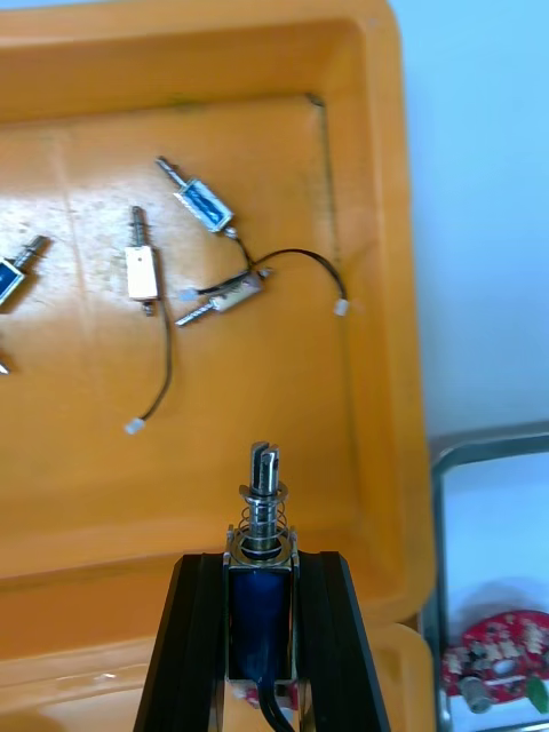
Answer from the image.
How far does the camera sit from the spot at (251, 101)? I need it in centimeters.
Around 25.2 centimeters.

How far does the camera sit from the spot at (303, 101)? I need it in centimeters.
Around 25.4 centimeters.

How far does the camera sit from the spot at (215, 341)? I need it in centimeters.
Around 27.1 centimeters.

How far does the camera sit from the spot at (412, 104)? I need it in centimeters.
Around 25.9 centimeters.

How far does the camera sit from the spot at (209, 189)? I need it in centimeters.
Around 25.7 centimeters.

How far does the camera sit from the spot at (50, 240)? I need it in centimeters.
Around 25.5 centimeters.

